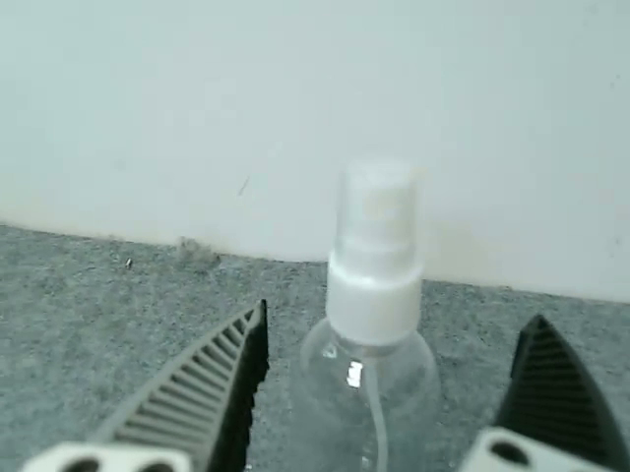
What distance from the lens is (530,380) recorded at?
82 mm

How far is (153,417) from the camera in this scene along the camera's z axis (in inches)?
3.19

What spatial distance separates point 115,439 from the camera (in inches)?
2.97

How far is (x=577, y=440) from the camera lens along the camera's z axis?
7.0 centimetres

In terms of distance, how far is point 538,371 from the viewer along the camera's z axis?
84 millimetres

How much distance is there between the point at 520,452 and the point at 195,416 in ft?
0.175

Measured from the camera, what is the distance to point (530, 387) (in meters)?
0.080

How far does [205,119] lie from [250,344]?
0.147m

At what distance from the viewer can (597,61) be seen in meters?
0.173

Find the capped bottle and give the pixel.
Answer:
[366, 378]

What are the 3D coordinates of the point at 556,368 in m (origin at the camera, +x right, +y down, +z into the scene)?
(0.047, 0.025, 0.084)

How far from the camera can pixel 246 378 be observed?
0.100 meters

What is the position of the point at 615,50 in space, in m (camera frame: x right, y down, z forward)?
(0.118, -0.069, 0.169)

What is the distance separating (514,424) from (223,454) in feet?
0.167

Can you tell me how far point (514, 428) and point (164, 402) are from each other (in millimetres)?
62
